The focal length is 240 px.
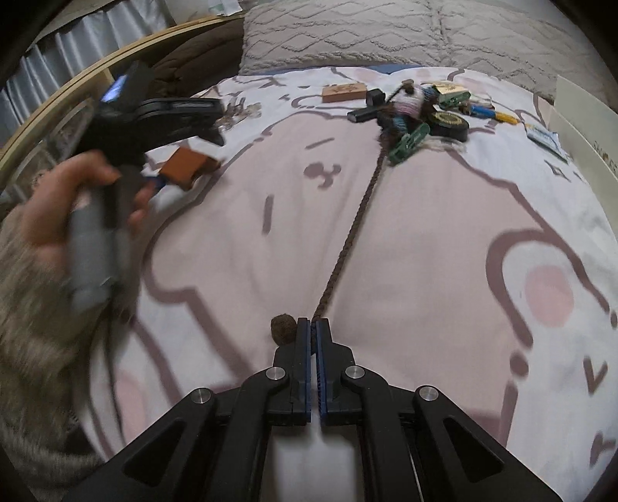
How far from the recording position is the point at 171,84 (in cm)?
42.1

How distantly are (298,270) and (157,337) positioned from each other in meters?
0.097

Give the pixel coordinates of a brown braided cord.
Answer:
[347, 239]

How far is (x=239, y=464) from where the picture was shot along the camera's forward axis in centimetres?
4.0

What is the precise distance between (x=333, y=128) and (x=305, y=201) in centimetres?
13.6

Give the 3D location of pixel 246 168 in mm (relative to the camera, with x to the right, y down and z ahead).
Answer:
(-64, -96, 213)

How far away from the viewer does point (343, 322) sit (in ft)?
0.352

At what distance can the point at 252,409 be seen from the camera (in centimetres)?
6.0

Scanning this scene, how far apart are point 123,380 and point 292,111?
37.3 cm

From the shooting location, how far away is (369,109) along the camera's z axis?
0.806 ft

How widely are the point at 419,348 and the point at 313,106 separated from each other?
34.4 cm

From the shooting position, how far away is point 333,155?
19.7 centimetres

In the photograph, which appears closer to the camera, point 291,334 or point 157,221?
point 291,334

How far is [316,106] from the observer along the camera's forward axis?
0.296 meters

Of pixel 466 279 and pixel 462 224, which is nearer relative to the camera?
pixel 466 279

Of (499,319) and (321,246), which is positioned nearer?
(499,319)

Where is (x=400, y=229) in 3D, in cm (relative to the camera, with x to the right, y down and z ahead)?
(5.3, -2.2, 13.3)

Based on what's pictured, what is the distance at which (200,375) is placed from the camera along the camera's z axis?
0.102 metres
